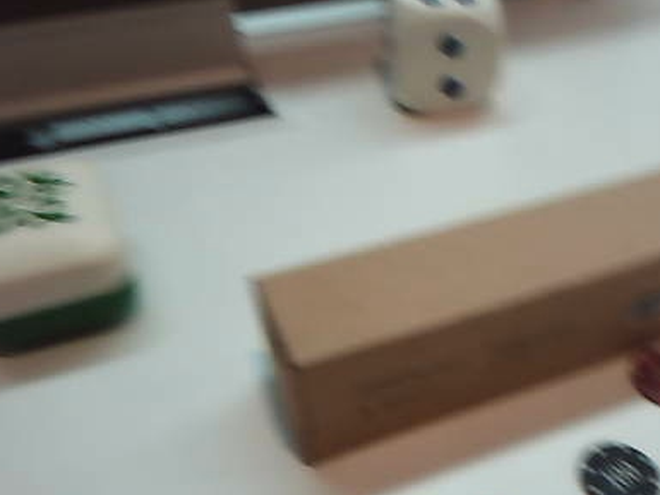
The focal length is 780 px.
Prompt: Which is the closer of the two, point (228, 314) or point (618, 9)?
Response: Point (228, 314)

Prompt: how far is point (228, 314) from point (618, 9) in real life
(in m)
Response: 0.511 m

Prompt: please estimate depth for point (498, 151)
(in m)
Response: 0.563 m

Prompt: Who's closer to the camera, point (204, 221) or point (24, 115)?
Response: Point (204, 221)

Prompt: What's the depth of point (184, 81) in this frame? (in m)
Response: 0.661 m

